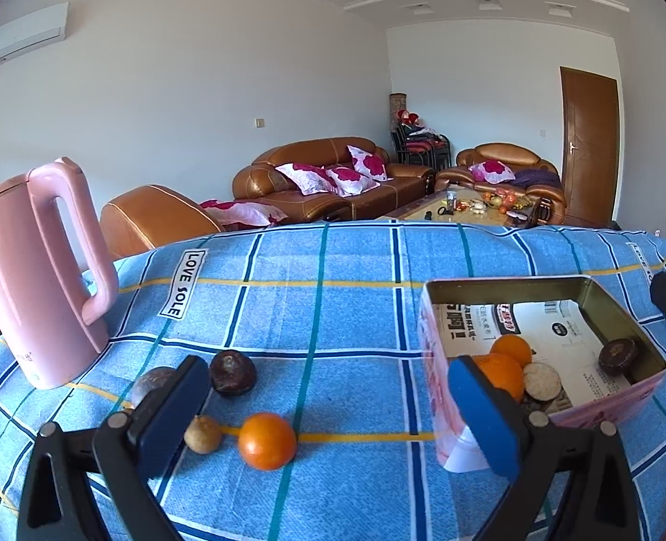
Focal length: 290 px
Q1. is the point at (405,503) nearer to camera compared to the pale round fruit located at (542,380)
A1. Yes

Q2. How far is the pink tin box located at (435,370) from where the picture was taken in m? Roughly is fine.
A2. 0.17 m

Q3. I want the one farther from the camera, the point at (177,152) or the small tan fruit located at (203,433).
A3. The point at (177,152)

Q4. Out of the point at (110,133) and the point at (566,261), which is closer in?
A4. The point at (566,261)

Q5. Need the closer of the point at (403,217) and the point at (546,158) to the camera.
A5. The point at (403,217)

